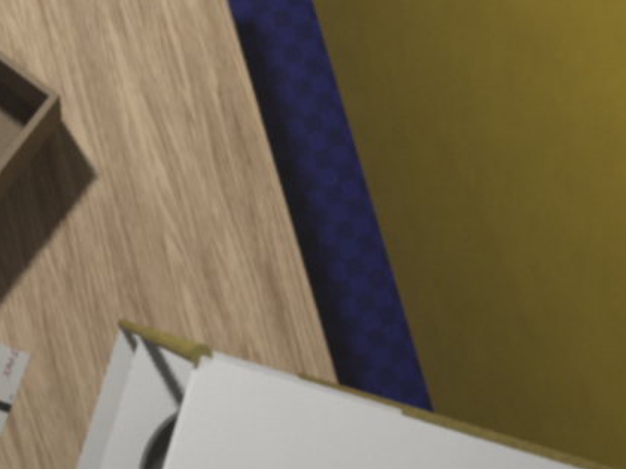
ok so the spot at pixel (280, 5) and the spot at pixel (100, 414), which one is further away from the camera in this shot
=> The spot at pixel (280, 5)
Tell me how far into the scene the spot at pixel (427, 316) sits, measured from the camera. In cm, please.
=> 158.8 centimeters
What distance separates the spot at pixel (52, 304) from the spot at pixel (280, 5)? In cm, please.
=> 89.2 centimeters
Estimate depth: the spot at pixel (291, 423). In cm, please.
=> 35.2 centimeters
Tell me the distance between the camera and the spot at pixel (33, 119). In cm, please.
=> 84.0 centimeters
